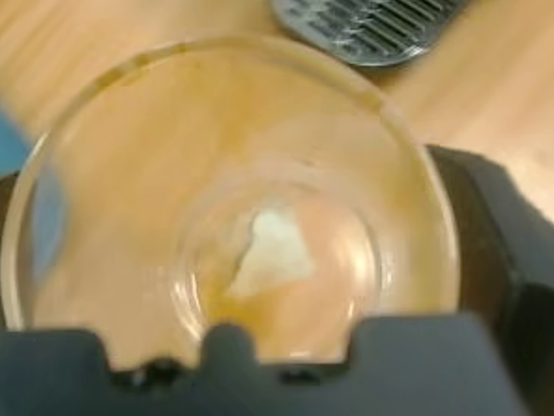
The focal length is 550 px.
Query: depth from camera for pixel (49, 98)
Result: It's 282 mm away.
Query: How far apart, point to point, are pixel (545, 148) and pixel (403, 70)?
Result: My estimate is 72 mm.
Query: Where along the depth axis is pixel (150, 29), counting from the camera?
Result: 288 mm, roughly.
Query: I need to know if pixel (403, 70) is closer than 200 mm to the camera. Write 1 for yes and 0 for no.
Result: 0
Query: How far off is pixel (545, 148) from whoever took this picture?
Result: It's 263 mm away.
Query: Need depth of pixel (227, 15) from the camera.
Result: About 287 mm from the camera.
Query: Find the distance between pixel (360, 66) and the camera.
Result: That's 250 mm.
